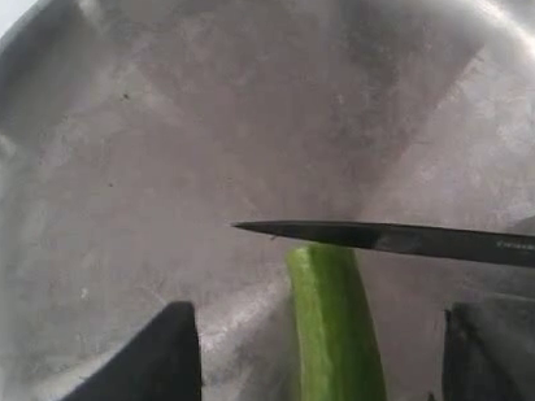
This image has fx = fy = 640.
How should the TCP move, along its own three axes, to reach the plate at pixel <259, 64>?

left 2.3 centimetres, up 2.8 centimetres, forward 14.1 centimetres

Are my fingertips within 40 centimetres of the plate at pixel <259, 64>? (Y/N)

Y

